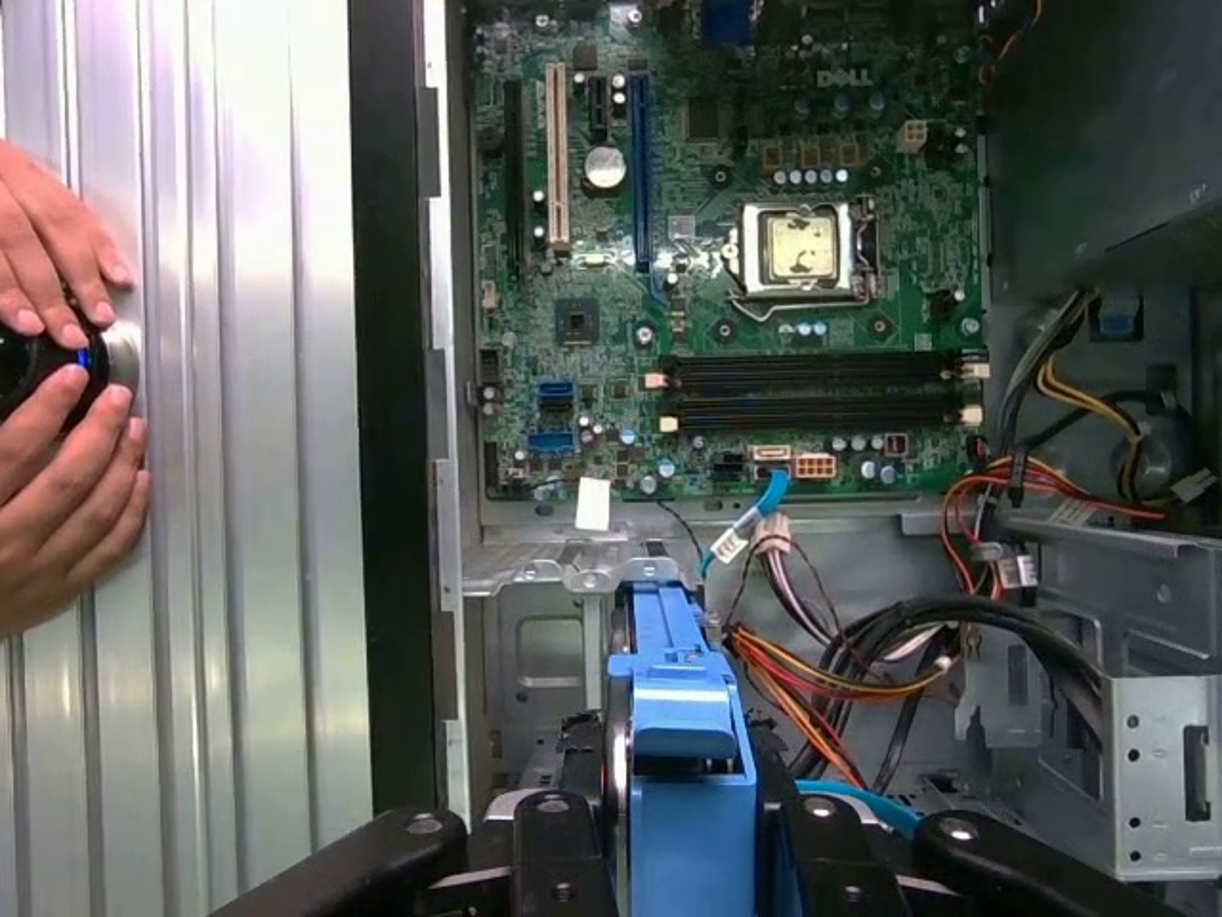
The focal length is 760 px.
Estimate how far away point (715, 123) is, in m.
0.37
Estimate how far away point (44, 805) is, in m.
0.40
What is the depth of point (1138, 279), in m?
0.34
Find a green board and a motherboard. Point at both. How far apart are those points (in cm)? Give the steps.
Green board: at (736, 115), depth ~ 37.2 cm
Motherboard: at (732, 291), depth ~ 37.2 cm
Difference across the image ~ 8.7 cm
Depth difference = 37.2 - 37.2 = 0.0 cm
Straight-line distance = sqrt(difference across the image**2 + depth difference**2) = sqrt(8.7**2 + 0.0**2) = 8.7 cm
